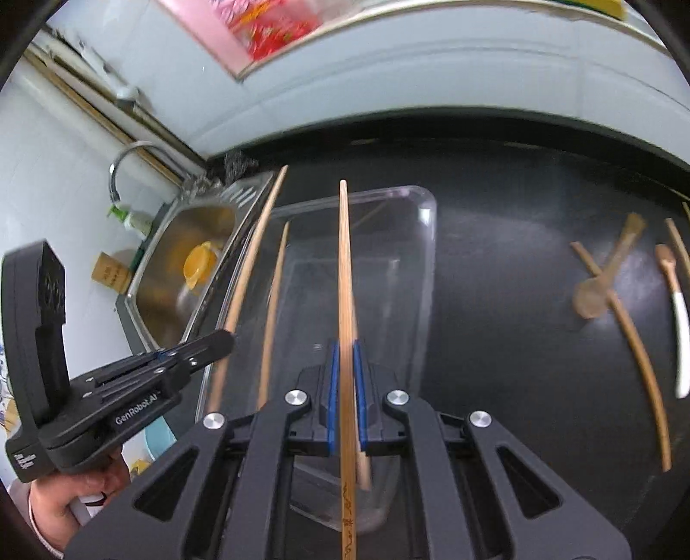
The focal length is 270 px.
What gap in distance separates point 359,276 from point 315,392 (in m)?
0.177

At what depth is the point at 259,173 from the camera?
0.454 m

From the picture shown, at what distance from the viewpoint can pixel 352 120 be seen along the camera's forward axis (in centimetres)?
32.5

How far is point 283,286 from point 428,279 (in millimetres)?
175

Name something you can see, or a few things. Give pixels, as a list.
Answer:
- white-handled spoon (679, 318)
- translucent spoon (604, 280)

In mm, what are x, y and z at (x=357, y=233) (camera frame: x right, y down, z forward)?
(11, -54, 271)

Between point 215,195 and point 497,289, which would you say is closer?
point 497,289

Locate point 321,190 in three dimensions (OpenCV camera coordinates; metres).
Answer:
(-0.034, -0.130, 0.345)

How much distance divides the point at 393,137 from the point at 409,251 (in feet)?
0.626

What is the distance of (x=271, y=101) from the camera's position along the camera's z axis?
343 mm

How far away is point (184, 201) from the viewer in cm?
63.7

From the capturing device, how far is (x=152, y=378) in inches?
3.94

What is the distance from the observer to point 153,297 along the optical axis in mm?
621

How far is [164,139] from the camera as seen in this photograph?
500mm

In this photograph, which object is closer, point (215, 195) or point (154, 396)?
point (154, 396)

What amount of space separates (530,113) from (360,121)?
22.6 cm

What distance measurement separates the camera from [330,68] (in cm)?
25.6

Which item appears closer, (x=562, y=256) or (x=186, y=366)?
(x=186, y=366)
